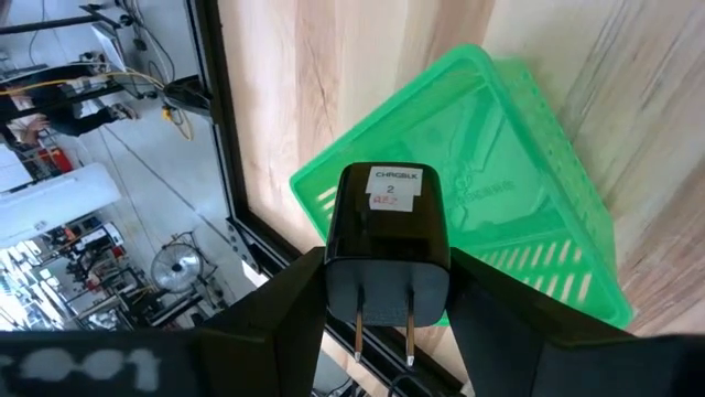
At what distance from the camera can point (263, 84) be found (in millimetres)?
303

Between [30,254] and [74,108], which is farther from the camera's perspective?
[30,254]

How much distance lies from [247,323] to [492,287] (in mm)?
51

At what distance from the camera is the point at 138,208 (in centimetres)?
457.2

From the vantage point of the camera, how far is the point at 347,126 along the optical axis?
0.26 metres

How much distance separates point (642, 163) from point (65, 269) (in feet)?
18.42

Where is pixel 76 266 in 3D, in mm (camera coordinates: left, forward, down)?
(3467, 4395, 794)

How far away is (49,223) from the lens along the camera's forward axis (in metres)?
3.89

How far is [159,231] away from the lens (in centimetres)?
434.3

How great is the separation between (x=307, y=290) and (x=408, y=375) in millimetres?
297

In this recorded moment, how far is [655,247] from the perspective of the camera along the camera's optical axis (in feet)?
0.52

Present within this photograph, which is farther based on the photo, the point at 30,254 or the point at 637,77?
the point at 30,254

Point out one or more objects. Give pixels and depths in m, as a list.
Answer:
- green bin [485, 165]: 0.198 m
- black plug [386, 248]: 0.089 m

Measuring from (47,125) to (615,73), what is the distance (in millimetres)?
4102

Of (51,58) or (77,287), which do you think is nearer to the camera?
(51,58)

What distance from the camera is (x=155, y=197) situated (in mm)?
3926

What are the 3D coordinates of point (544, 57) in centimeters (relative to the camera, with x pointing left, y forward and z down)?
(-8.2, 15.4, -6.3)

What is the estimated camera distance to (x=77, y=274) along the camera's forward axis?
4.39 m
